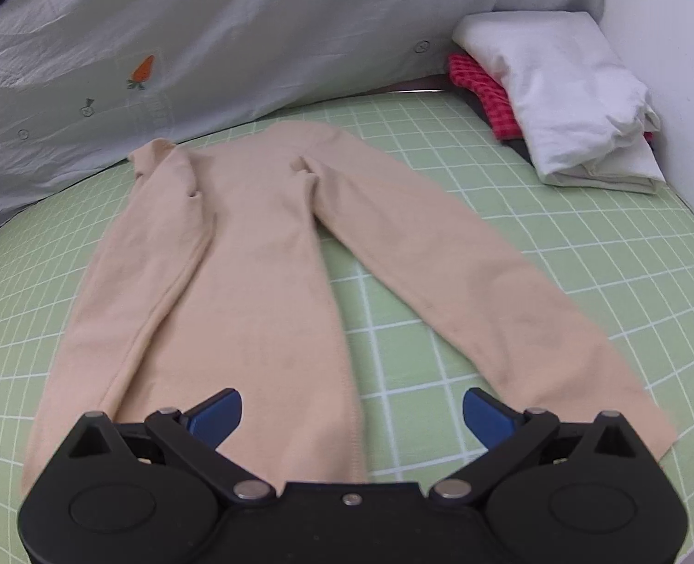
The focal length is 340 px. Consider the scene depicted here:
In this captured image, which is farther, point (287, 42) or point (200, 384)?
point (287, 42)

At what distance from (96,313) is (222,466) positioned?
270 mm

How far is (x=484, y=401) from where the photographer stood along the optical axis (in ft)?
0.341

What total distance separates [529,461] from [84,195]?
0.671m

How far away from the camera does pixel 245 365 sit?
21.6 cm

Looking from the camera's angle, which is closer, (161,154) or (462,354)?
(462,354)

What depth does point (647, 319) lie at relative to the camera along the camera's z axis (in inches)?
7.87

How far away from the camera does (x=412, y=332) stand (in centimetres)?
22.1

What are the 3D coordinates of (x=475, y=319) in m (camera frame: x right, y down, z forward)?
(0.086, 0.024, 0.220)

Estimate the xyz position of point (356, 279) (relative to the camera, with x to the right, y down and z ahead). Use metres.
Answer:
(0.007, -0.002, 0.256)

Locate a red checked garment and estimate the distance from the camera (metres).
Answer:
(481, 97), 0.397 metres

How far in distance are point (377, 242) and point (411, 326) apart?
0.276 feet

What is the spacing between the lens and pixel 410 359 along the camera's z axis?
0.208m

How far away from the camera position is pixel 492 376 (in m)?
0.187

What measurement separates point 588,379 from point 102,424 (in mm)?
245

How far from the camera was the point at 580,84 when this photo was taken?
0.987 feet

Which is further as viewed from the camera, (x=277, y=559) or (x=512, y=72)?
(x=512, y=72)

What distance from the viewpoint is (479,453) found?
0.537 ft
